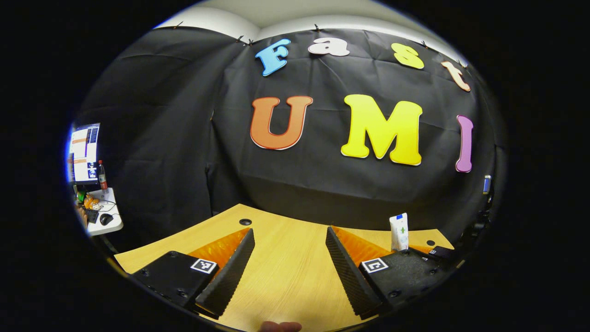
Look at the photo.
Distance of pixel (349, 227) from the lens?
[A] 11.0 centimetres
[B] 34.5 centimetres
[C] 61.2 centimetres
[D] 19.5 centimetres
C
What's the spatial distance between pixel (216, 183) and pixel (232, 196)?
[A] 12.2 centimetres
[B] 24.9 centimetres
A
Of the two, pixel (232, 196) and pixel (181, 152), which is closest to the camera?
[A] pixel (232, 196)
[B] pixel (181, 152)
B
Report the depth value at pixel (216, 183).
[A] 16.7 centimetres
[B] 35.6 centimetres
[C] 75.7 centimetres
C
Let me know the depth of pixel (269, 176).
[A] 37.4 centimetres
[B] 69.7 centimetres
B
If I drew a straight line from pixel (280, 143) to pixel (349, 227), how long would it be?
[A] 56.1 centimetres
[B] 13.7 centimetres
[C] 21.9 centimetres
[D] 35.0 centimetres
A
